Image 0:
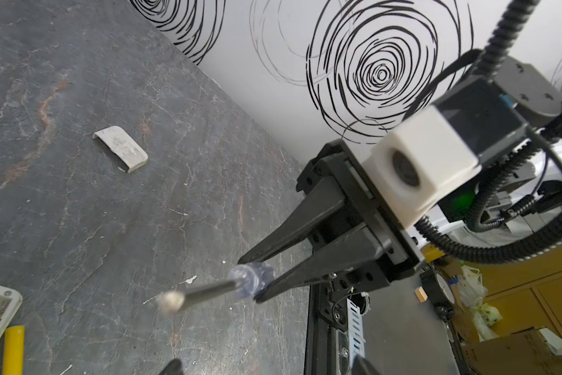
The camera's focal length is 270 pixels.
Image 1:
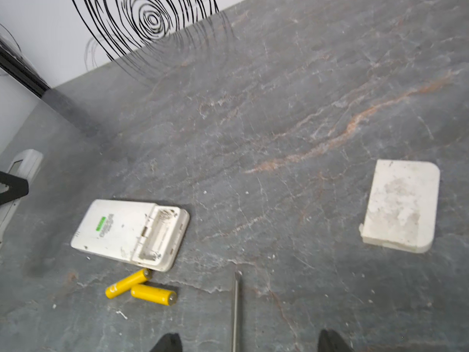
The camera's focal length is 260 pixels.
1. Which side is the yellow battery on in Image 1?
Left.
